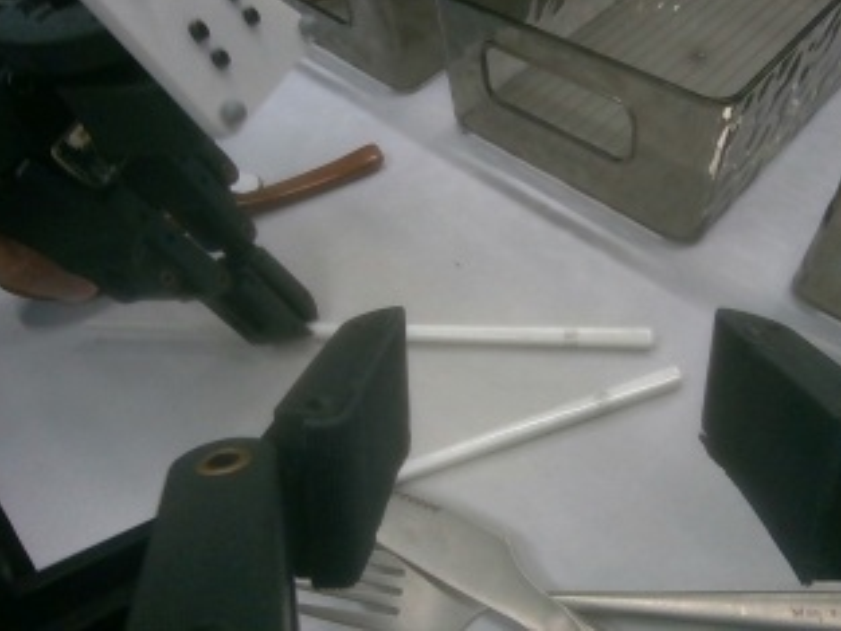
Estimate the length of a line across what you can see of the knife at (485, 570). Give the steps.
Actual span ≈ 1.9 cm
Edge pixels: (471, 598), (502, 541)
Span in the image = √((502 - 471)² + (598 - 541)²) = 65 px
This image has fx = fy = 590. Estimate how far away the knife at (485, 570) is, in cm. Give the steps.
Distance = focal length × actual span / span in the image = 590 × 1.9 / 65 = 17.2 cm
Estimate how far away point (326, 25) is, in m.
0.347
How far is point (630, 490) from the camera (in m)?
0.202
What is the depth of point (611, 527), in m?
0.195
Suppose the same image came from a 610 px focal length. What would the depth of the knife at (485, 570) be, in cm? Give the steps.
Distance = focal length × actual span / span in the image = 610 × 1.9 / 65 = 17.8 cm
